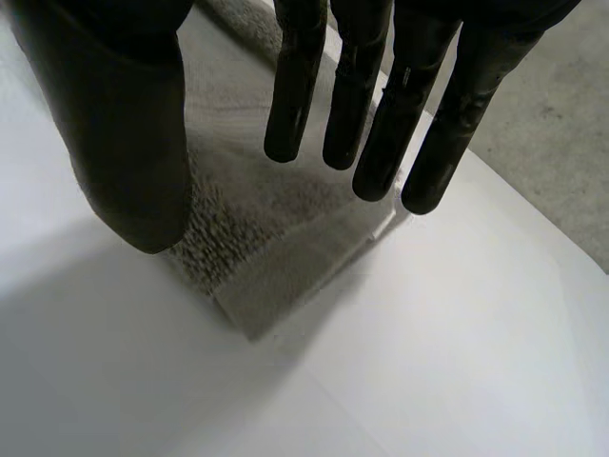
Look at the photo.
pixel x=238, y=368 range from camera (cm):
12.6
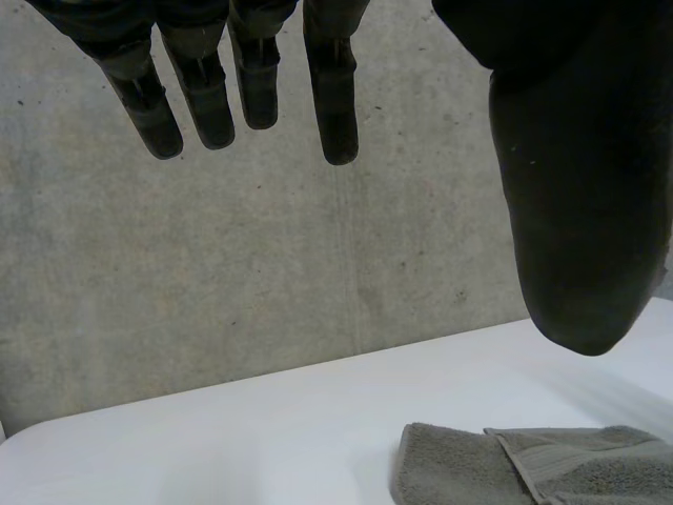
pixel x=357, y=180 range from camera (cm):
70.2
